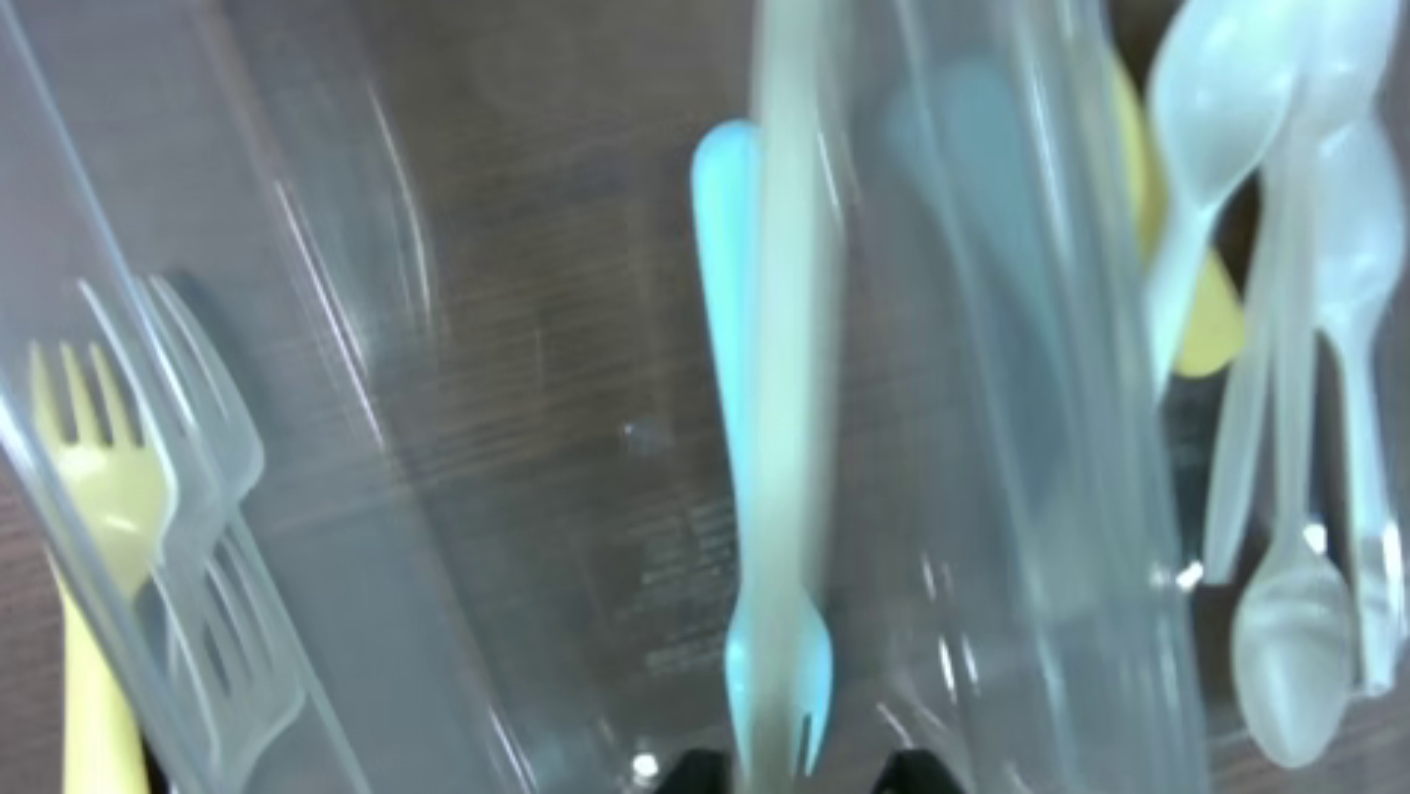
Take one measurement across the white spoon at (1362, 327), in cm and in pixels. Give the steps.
True size ~ 15.1 cm
Opposite edges: (1362, 119), (1362, 688)
Size in the image = 688 - 119 = 569 px
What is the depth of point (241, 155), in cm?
19.6
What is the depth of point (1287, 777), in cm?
28.1
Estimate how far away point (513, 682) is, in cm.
23.3
